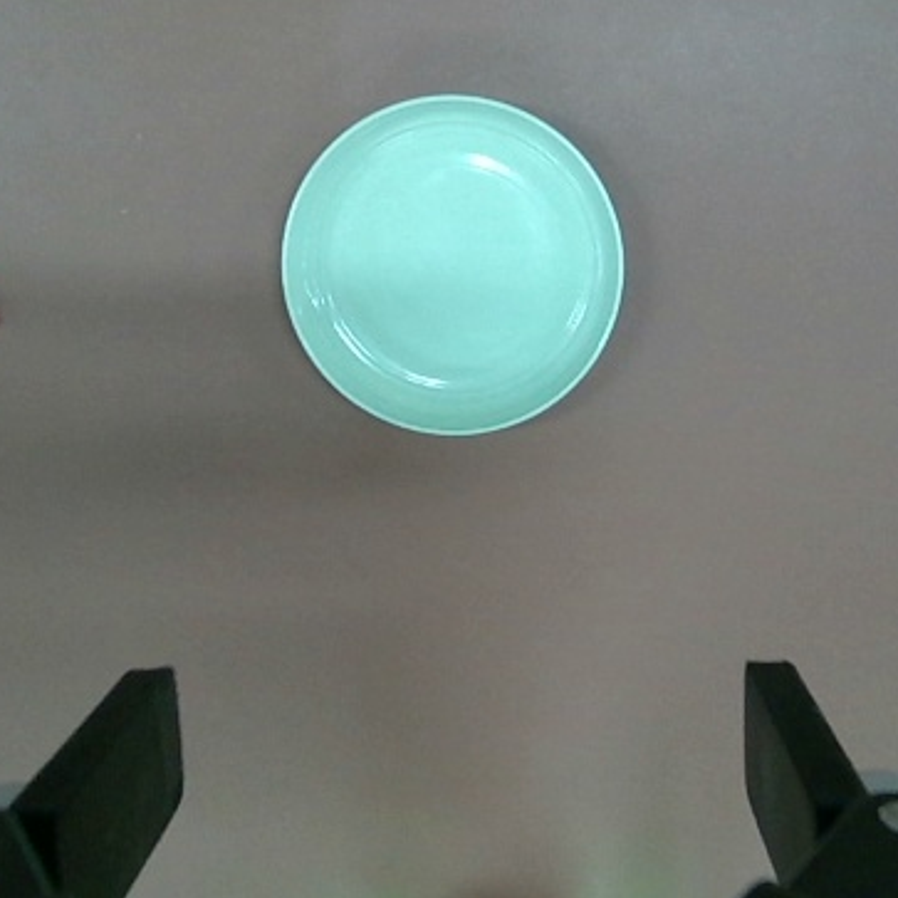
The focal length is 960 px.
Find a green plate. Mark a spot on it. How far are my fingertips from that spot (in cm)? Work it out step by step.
Where the fingertips would meet: pixel (461, 681), depth ≈ 16.4 cm
Green plate: pixel (451, 241), depth ≈ 57.4 cm
Forward = object depth - fingertip depth = 57.4 - 16.4 = 41.0 cm
Right of the fingertips ≈ -3.3 cm
Down from the fingertips ≈ -11.5 cm
Straight-line distance = √(forward² + right² + down²) = √(41.0² + (-3.3)² + (-11.5)²) = 42.7 cm
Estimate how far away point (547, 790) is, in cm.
64.7
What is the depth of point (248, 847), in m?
0.656
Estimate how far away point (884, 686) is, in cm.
63.2
